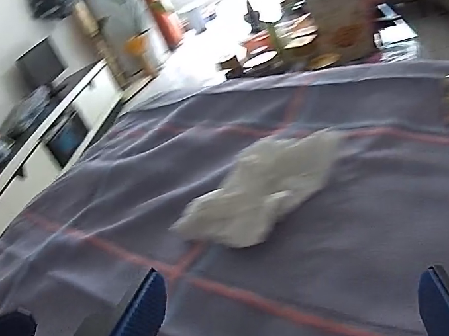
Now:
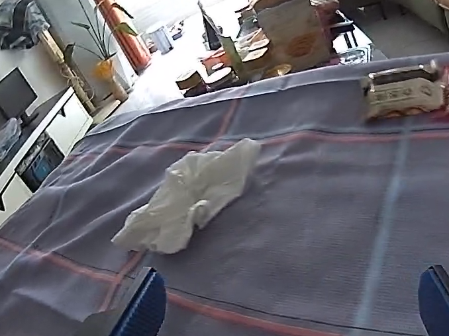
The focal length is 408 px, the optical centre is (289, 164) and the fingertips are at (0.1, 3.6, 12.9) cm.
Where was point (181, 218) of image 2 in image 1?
[254, 209]
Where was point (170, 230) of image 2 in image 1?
[241, 221]
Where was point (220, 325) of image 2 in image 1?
[304, 331]
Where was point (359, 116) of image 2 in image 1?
[442, 116]
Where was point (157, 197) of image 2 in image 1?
[228, 183]
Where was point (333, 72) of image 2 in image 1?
[411, 67]
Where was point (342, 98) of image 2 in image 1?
[422, 96]
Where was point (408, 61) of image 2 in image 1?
out of view
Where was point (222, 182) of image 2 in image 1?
[300, 173]
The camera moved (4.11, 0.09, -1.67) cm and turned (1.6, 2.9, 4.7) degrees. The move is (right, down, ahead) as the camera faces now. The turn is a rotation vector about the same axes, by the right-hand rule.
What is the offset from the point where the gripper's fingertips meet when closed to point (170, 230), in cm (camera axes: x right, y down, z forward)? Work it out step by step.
In image 1: (241, 221)
Lens distortion: too large to triangulate
Depth by eye ~ 26.0 cm
Right of the camera ~ -7.9 cm
Down from the camera ~ 4.4 cm
From the fingertips = (right, down, depth) - fingertips = (-7.9, 4.4, 26.0) - (0.1, 3.6, 12.9) = (-8.0, 0.8, 13.1) cm
Between the fingers? no
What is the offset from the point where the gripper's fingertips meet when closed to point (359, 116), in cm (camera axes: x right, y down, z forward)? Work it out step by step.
In image 1: (442, 116)
Lens distortion: too large to triangulate
Depth by eye ~ 29.9 cm
Right of the camera = (x - centre x) * depth / focal length = (359 - 289) * 29.9 / 408 = 5.1 cm
Down from the camera = (y - centre y) * depth / focal length = (116 - 164) * 29.9 / 408 = -3.5 cm
From the fingertips = (right, down, depth) - fingertips = (5.1, -3.5, 29.9) - (0.1, 3.6, 12.9) = (5.0, -7.1, 17.0) cm
Between the fingers? no
